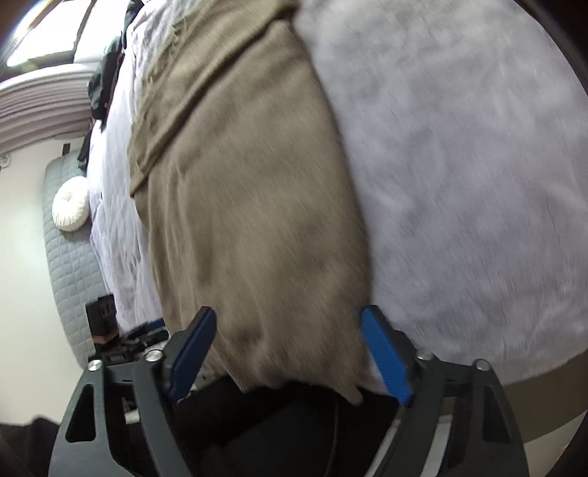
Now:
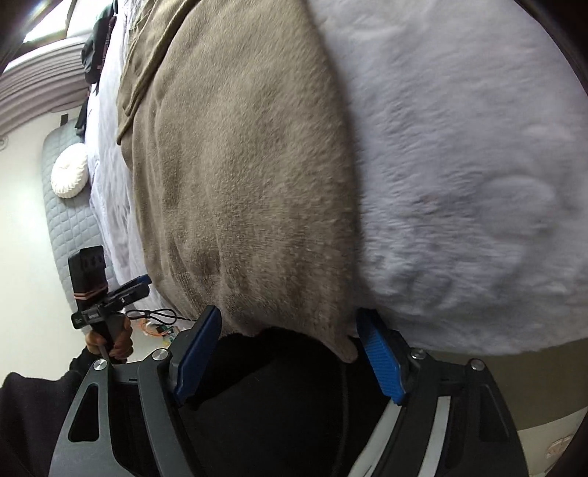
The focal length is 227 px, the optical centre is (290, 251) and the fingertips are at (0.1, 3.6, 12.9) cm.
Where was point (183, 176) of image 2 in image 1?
[217, 258]
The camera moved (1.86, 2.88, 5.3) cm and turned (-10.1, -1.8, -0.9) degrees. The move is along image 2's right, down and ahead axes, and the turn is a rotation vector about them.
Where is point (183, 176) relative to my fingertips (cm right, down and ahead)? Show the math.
In image 1: (217, 258)
Lens distortion: too large to triangulate
Estimated depth ≈ 15.7 cm
Right of the camera ≈ -8.4 cm
Down from the camera ≈ -5.9 cm
Offset = (right, down, depth) - fingertips = (-8.4, -5.9, 15.7) - (0.1, 3.6, 12.9) = (-8.5, -9.5, 2.8) cm
Between the fingers? no
